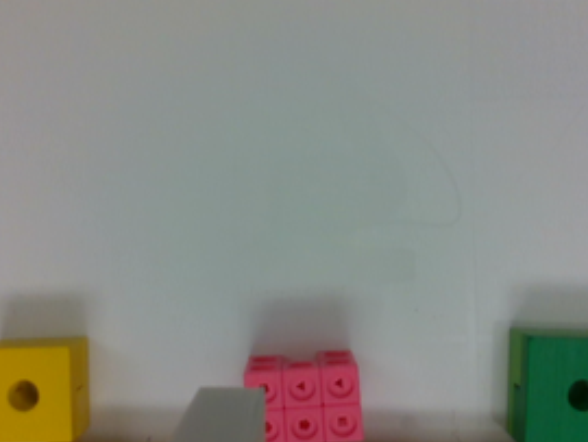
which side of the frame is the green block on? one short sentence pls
It's on the right side.

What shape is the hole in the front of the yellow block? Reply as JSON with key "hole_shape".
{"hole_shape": "round"}

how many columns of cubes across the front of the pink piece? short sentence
There are three columns.

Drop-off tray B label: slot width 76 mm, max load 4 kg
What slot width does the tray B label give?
76 mm

Can you measure the pink block located at 305,399 to the spot at pixel 40,79?
22.5 cm

